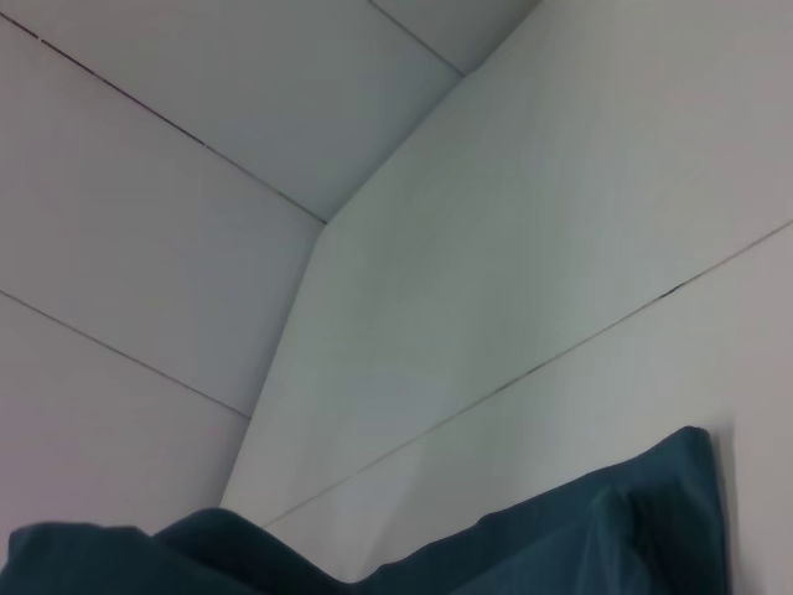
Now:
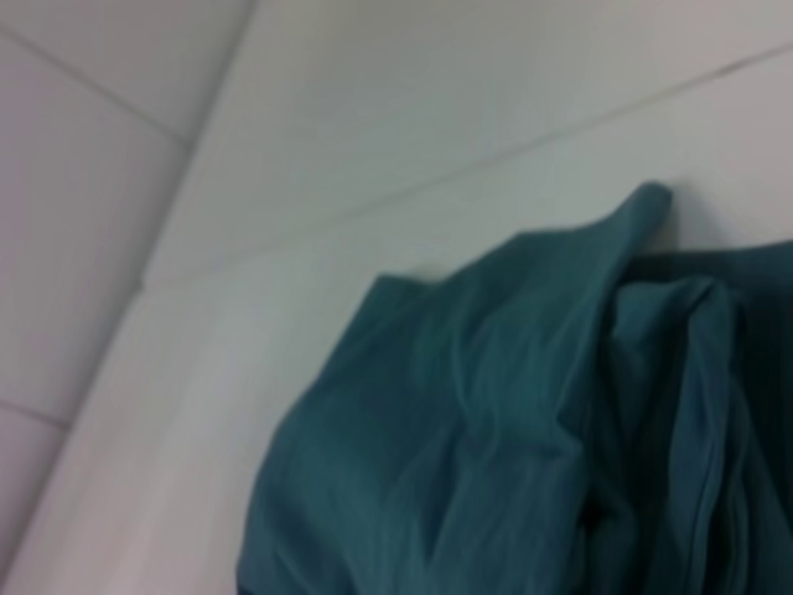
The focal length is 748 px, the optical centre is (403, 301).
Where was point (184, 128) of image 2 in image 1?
[245, 404]
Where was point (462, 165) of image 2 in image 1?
[477, 400]
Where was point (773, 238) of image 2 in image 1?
[730, 427]
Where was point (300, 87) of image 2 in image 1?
[342, 354]
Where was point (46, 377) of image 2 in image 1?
out of view
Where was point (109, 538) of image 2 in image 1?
out of view
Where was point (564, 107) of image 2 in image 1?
[553, 340]
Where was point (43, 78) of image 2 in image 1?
[123, 376]
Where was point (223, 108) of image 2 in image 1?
[280, 382]
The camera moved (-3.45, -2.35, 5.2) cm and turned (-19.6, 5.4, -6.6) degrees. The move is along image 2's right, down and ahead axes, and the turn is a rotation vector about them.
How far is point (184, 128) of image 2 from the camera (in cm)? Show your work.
In image 1: (245, 404)
Lens distortion: small
With the camera's turn undone = (245, 404) rotated by (19.6, -5.4, 6.6) degrees = (170, 121)
Parallax in x = 170 − 184 = -14 px
Pixels from centre = 170 − 403 = -233 px
Depth = (focal length × move right − pixels from centre × move ahead) / parallax = (748 × (-3.45) − (-233) × 5.2) / (-14) = (-2580.6 − (-1211.6)) / (-14) = -1369 / (-14) = 97.8 cm
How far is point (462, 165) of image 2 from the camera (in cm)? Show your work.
In image 1: (477, 400)
Lens distortion: small
With the camera's turn undone = (477, 400) rotated by (19.6, -5.4, 6.6) degrees = (409, 146)
Parallax in x = 409 − 462 = -53 px
Pixels from centre = 409 − 403 = 6 px
Depth = (focal length × move right − pixels from centre × move ahead) / parallax = (748 × (-3.45) − 6 × 5.2) / (-53) = (-2580.6 − 31.2) / (-53) = -2611.8 / (-53) = 49.3 cm
